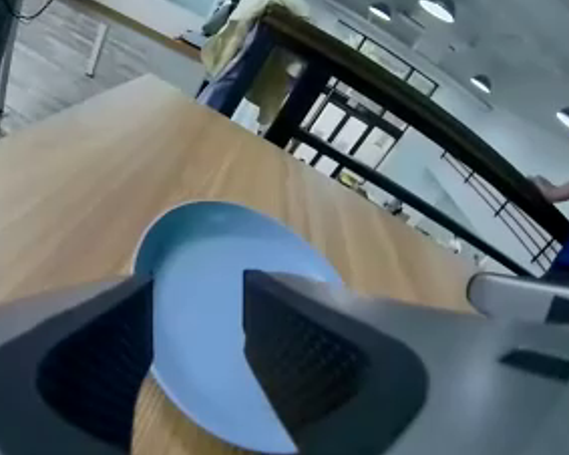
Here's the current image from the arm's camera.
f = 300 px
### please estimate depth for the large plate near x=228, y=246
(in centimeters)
The large plate near x=228, y=246 sits about 34.7 centimeters away.

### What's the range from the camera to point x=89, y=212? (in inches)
It's about 10.1 inches away.

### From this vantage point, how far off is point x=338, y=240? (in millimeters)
About 518 millimeters.

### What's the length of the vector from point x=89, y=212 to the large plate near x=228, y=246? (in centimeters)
Around 15.4 centimeters, point to point.

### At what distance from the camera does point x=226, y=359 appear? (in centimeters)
Maybe 26.2 centimeters.

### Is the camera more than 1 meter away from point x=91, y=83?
yes

